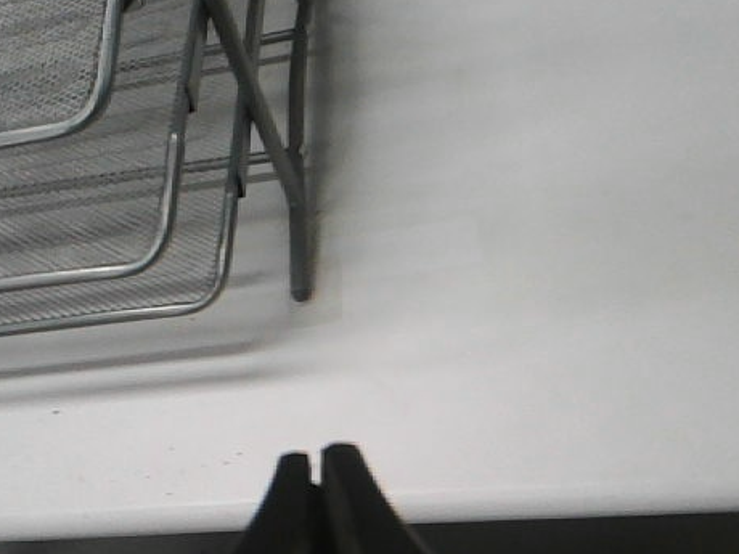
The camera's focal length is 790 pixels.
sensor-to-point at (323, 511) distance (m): 0.092
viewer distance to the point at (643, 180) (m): 0.409
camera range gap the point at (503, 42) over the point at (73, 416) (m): 0.066
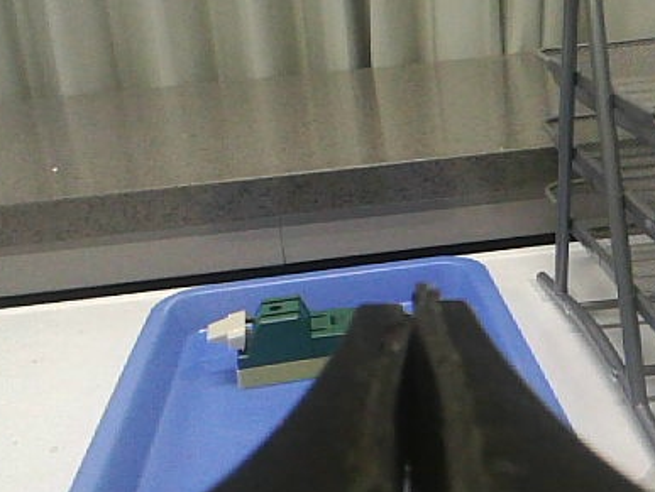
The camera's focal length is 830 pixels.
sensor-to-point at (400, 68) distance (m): 1.199
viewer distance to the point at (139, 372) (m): 0.571
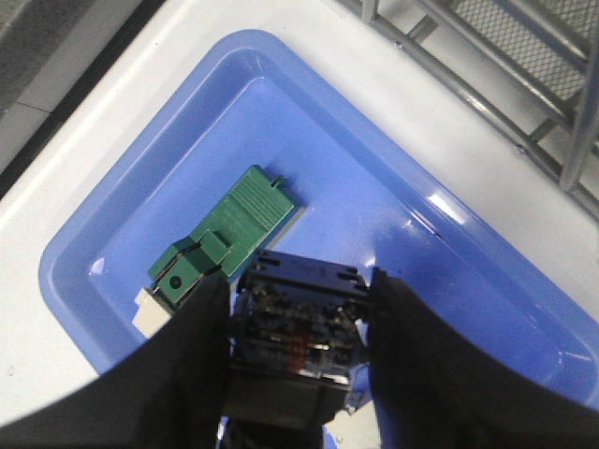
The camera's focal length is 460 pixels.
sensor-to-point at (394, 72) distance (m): 0.319
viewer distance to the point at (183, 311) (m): 0.099
